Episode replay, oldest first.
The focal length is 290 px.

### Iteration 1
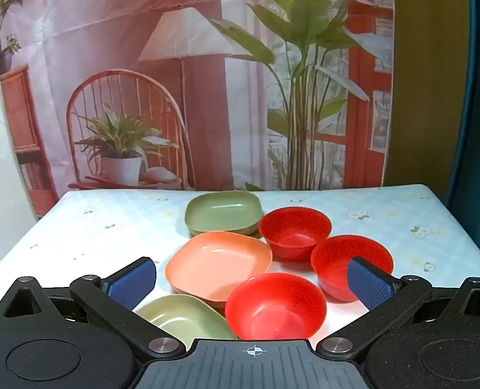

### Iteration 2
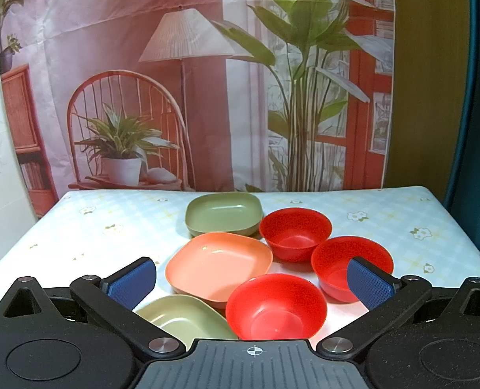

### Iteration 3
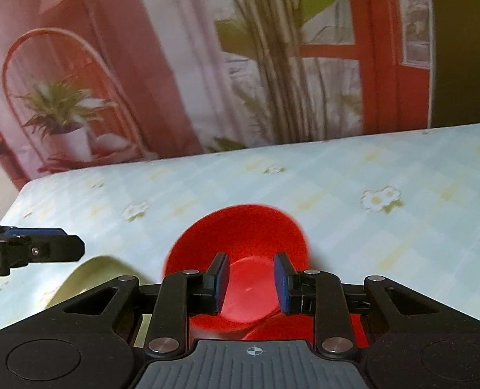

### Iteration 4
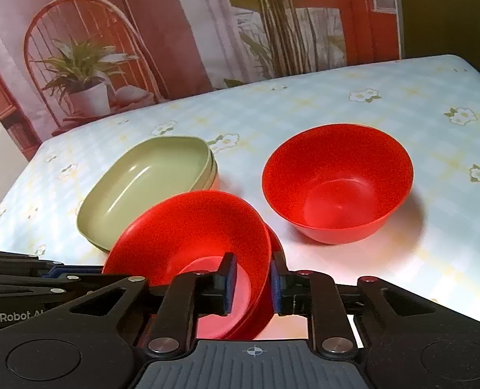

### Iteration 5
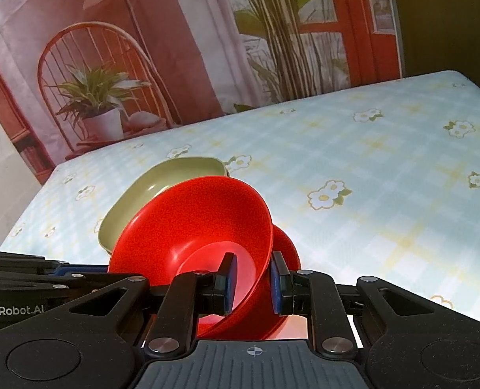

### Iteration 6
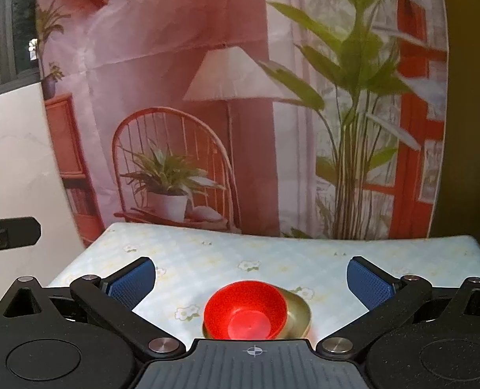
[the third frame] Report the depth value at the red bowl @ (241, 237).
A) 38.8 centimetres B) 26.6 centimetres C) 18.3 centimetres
B
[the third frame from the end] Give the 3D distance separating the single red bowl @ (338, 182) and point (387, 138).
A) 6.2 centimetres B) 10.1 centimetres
A
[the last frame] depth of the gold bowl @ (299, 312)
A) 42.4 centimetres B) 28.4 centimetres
A
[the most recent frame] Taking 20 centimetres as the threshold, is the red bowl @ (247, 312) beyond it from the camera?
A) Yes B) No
A
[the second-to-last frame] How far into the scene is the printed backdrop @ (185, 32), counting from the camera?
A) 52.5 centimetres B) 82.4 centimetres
A
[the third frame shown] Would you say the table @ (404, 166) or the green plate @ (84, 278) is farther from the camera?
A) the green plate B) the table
B
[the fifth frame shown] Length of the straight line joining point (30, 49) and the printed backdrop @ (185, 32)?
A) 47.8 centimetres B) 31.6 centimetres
A
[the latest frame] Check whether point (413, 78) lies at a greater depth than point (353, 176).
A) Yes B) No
B
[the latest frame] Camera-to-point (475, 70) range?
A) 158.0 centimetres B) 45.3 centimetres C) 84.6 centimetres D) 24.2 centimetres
B
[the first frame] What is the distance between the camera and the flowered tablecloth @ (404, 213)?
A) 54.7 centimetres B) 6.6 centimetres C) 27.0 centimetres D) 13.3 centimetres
A
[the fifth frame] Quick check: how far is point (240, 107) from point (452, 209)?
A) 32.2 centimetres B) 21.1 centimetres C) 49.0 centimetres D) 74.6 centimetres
C
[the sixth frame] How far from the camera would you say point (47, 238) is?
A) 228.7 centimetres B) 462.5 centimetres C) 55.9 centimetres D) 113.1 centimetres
D
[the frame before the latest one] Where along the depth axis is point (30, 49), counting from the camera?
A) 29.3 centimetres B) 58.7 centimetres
B
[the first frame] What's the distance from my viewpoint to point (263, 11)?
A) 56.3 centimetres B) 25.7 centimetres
A
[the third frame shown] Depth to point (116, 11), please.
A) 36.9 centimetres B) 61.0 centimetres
A
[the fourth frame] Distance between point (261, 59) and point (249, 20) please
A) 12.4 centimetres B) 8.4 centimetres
B
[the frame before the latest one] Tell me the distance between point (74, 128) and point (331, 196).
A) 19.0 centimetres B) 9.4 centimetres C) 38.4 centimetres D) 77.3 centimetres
D
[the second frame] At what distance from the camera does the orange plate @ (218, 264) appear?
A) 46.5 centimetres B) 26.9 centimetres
A
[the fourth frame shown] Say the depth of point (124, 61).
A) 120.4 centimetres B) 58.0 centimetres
B
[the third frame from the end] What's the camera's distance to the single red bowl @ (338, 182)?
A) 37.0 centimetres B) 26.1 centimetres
B
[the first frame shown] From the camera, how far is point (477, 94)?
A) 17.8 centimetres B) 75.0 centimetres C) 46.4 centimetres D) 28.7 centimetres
C
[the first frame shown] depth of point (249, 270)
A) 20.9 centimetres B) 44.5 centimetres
B
